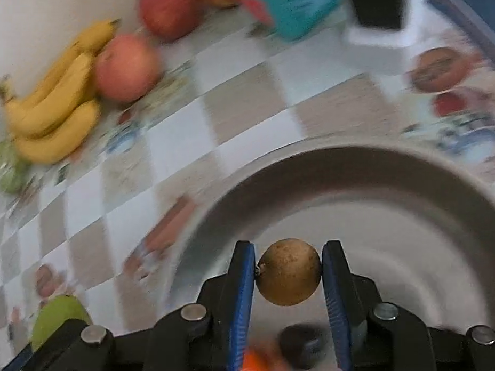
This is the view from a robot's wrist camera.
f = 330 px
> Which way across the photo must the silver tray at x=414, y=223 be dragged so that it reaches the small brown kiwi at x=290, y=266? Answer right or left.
left
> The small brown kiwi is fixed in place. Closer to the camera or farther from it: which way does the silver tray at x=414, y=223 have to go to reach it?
closer
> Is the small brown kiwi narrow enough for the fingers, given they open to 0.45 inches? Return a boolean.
False
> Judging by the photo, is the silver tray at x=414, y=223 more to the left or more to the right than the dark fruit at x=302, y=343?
right
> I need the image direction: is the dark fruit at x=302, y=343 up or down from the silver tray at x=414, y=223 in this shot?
down
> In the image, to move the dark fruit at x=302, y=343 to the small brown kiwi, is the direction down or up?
up
